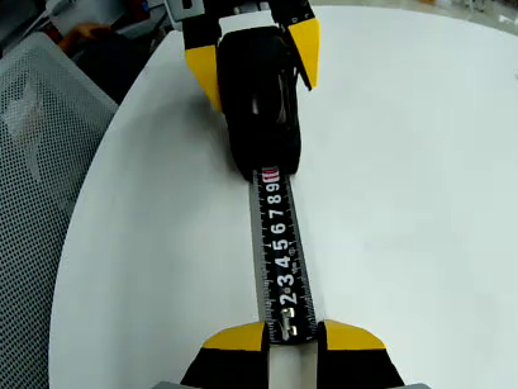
From the camera, how far is the black tape measure? Use inches. No need to be exact. Don't use digits. -> five inches
